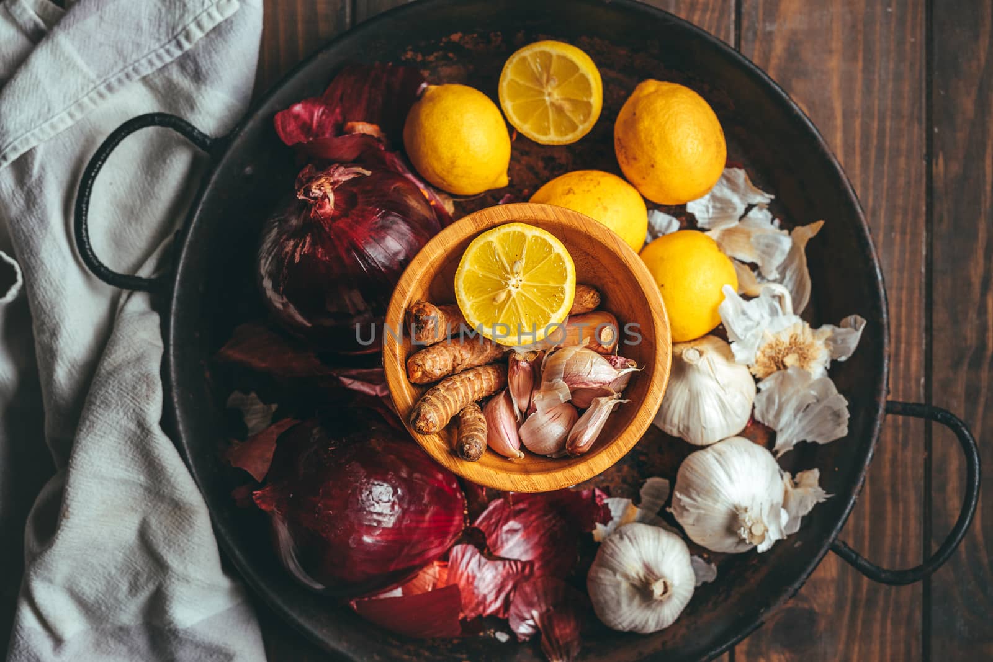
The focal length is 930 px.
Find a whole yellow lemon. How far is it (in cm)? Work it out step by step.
Position in the image: (669, 143)
Endpoints: (642, 81), (694, 198)
Apparent size = √((694 − 642)² + (198 − 81)²) = 128 px
True size ≈ 6.4 cm
Depth = focal length × true size / apparent size = 930 × 6.4 / 128 = 46.5 cm
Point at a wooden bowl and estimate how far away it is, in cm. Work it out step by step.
Position in the image: (617, 299)
Endpoints: (424, 246), (647, 427)
Apparent size = √((647 − 424)² + (427 − 246)²) = 287 px
True size ≈ 12.8 cm
Depth = focal length × true size / apparent size = 930 × 12.8 / 287 = 41.5 cm
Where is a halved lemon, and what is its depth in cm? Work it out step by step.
Position in the image: (516, 284)
Endpoints: (478, 329), (554, 236)
Apparent size = √((554 − 478)² + (329 − 236)²) = 120 px
True size ≈ 5.4 cm
Depth = focal length × true size / apparent size = 930 × 5.4 / 120 = 41.9 cm
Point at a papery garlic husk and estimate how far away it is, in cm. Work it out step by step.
Position in the image: (784, 334)
Endpoints: (721, 319), (854, 350)
Apparent size = √((854 − 721)² + (350 − 319)²) = 137 px
True size ≈ 7.2 cm
Depth = focal length × true size / apparent size = 930 × 7.2 / 137 = 48.9 cm
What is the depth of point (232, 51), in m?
0.50
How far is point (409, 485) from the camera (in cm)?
44.9
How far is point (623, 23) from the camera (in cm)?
49.3
